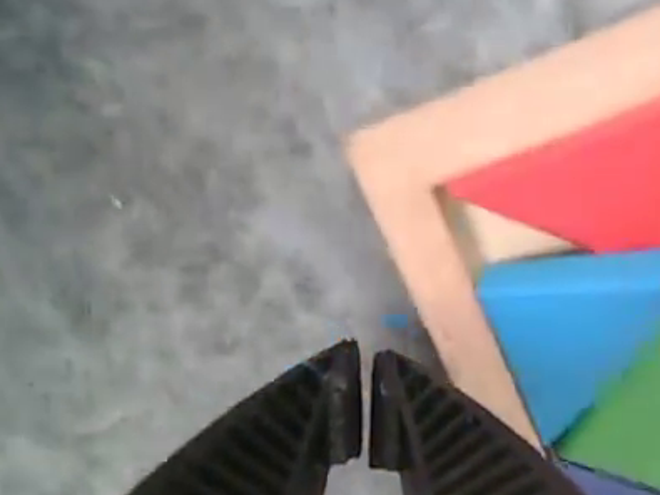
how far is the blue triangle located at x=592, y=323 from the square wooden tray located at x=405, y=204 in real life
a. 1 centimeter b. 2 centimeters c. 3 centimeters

c

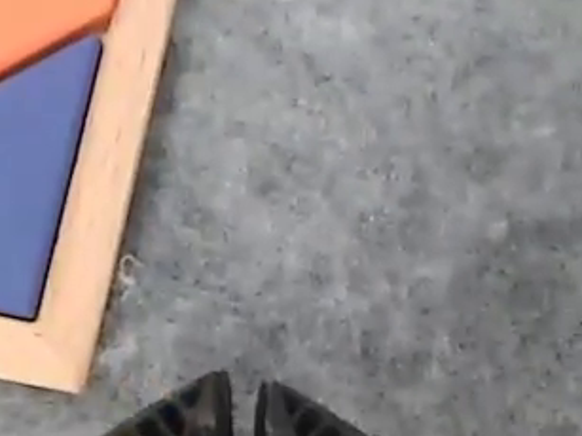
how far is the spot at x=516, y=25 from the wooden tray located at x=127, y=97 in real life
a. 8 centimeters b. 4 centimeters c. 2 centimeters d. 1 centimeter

a

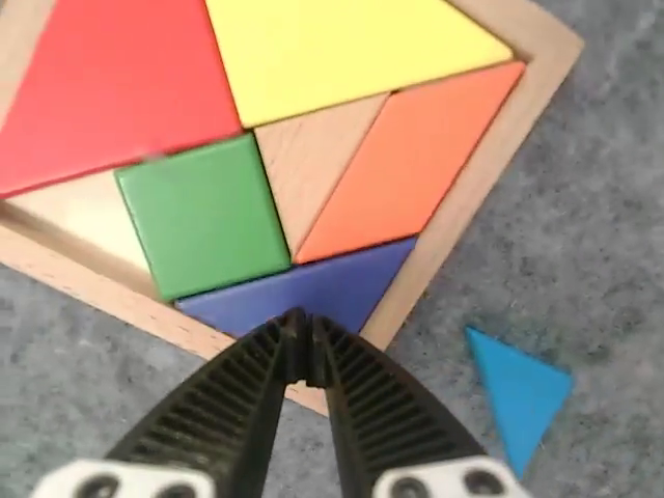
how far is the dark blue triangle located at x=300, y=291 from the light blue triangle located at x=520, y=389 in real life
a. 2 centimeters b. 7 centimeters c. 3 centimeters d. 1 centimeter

b

